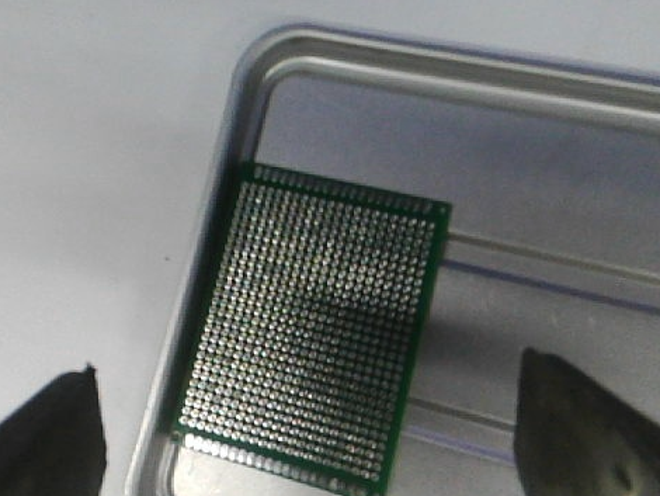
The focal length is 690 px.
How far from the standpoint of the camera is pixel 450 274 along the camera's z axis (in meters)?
0.189

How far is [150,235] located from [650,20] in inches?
6.00

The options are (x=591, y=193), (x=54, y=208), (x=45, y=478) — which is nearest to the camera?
(x=45, y=478)

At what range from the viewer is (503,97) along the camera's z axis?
19.3cm

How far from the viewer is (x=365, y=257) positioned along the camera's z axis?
0.192 m

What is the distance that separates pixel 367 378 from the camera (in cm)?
18.7

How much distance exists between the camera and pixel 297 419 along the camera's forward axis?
18.8 centimetres

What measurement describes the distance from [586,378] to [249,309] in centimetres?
10.7

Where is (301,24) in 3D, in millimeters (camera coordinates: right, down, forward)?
(-8, -65, 198)

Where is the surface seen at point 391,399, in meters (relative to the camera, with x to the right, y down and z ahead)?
(0.016, 0.040, 0.186)

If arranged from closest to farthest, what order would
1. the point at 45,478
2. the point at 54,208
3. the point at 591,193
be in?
the point at 45,478 → the point at 591,193 → the point at 54,208

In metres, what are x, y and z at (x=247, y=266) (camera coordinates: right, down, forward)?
(-0.023, 0.005, 0.196)

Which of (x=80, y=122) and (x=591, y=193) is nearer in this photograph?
(x=591, y=193)

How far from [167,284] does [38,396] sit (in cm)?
10.1

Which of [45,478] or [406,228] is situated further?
[406,228]

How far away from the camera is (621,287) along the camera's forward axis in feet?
0.600

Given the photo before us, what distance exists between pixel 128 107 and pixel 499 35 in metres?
0.112

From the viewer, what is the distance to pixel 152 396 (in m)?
0.193

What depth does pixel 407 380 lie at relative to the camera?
18.6 cm

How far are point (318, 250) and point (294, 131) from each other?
3.6 centimetres

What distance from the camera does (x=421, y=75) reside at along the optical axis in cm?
19.6

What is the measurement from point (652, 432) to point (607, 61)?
13.0 cm
